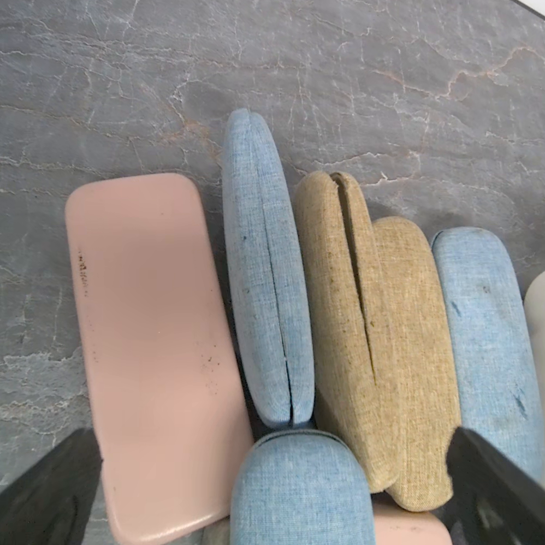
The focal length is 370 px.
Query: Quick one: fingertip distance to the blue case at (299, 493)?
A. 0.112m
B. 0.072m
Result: B
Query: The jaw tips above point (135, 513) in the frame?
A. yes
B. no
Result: A
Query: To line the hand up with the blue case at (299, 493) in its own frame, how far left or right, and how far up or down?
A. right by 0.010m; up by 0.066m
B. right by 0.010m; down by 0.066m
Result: B
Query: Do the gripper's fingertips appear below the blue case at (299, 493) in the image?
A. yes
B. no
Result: B
